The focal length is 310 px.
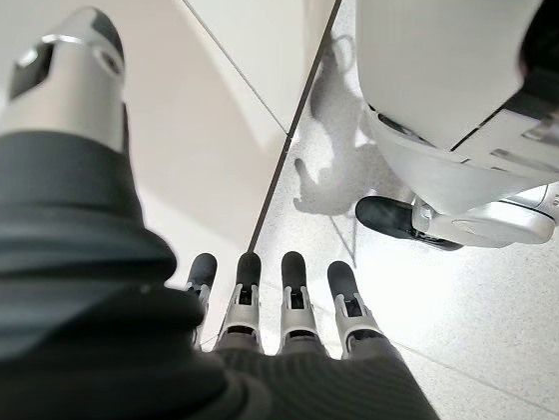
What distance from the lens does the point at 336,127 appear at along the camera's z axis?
67.3cm

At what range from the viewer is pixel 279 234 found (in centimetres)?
66.9

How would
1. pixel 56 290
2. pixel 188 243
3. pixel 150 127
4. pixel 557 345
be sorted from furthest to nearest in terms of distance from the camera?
1. pixel 557 345
2. pixel 188 243
3. pixel 150 127
4. pixel 56 290

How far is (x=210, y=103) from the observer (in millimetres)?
355

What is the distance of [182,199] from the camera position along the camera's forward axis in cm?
36.4

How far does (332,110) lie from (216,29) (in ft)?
1.297

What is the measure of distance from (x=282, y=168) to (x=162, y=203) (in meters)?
0.383

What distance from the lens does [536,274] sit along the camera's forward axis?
23.52 inches

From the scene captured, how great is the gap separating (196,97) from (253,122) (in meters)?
0.143

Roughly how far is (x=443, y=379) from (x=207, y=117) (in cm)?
61.3

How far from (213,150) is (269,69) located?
161 millimetres

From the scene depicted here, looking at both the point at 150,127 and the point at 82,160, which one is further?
the point at 150,127

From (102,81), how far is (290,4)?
0.475m

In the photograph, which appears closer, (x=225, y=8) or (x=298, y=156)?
(x=225, y=8)

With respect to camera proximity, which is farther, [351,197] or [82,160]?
[351,197]

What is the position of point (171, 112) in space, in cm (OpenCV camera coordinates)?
(-10.7, -9.7, 30.4)

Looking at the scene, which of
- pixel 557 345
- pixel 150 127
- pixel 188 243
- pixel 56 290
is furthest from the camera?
pixel 557 345

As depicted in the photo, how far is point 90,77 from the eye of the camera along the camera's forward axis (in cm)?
6.4

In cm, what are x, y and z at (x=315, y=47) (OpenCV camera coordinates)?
(6.8, -30.9, 59.9)

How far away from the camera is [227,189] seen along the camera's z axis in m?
0.457

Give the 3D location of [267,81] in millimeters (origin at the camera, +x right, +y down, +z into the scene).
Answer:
(-19, -192, 465)

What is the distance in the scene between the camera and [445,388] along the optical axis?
0.608 m

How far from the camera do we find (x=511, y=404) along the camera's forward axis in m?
0.588
